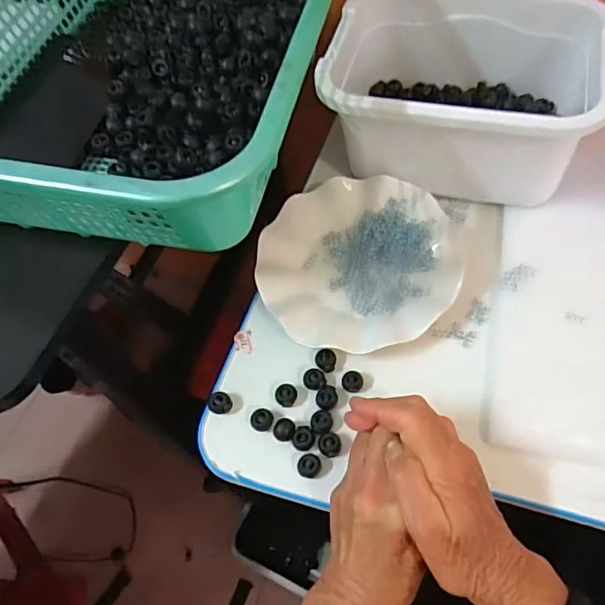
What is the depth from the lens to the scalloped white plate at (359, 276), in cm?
47.1
